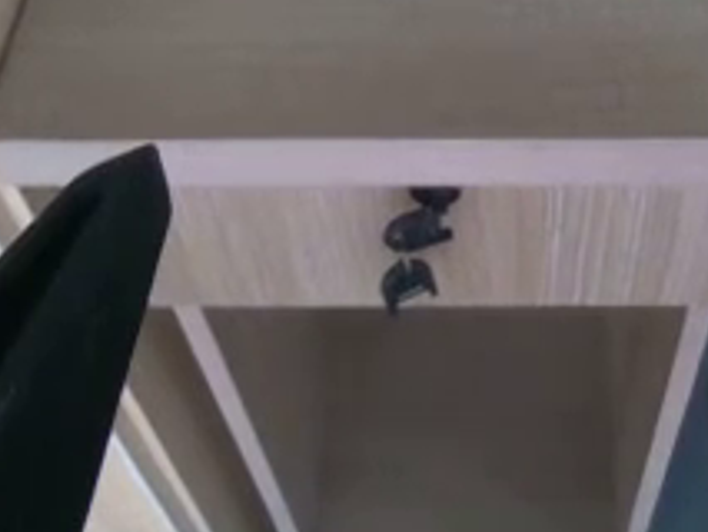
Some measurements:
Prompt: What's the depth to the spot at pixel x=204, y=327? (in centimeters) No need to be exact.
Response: 64 centimeters.

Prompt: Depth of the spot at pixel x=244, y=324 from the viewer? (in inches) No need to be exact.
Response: 29 inches.

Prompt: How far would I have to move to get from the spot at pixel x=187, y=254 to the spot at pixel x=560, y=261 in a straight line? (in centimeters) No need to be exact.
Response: 18 centimeters.

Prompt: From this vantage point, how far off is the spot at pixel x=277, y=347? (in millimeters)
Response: 860 millimeters.

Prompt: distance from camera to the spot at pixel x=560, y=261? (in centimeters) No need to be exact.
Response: 53 centimeters.

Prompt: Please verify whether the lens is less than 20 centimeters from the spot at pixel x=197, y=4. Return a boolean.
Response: False

